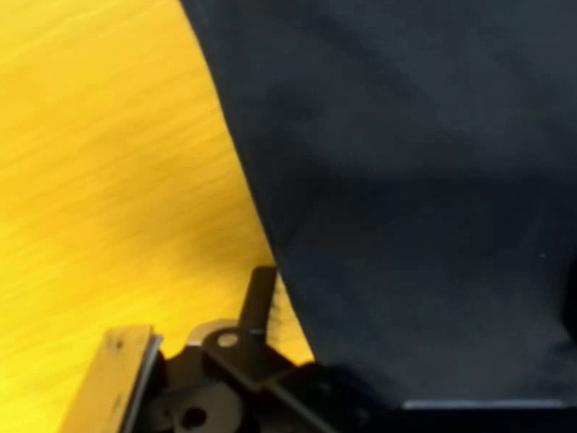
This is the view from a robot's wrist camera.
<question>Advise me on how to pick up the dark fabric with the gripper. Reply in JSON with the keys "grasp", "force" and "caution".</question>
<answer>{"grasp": "pinch a free edge of the fabric", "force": "gentle but firm enough to stop it slipping", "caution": "lift slowly and avoid scraping the table"}</answer>
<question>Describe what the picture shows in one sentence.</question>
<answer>A dark piece of fabric lies on a yellow, wood-grained surface, with parts of a black gripper visible along the bottom edge.</answer>
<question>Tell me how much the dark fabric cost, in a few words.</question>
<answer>Can't tell from the photo.</answer>
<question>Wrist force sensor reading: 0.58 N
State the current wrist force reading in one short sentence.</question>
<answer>The wrist force sensor reads 0.58 N.</answer>
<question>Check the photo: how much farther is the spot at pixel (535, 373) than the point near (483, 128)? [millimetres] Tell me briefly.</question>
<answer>Around 24 millimetres deeper.</answer>
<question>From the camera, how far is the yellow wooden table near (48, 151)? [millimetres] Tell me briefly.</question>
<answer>About 152 millimetres.</answer>
